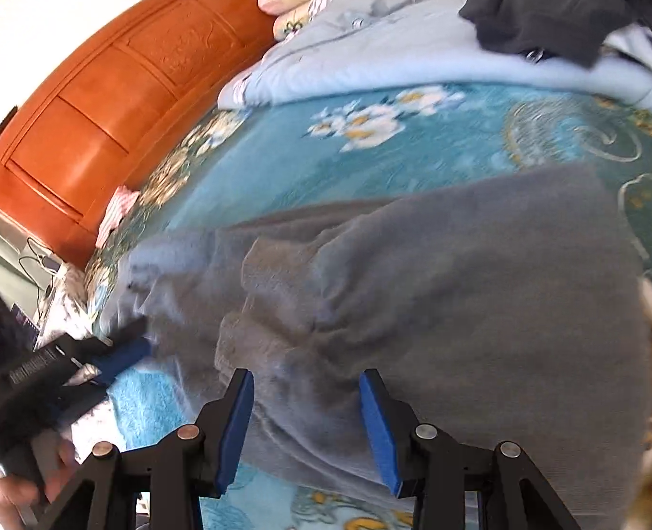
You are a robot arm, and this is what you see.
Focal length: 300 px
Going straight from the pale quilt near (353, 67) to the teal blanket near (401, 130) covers 18 cm.
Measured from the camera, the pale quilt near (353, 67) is 37 cm away.
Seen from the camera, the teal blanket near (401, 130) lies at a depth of 29 cm.
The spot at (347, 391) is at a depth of 14 cm.
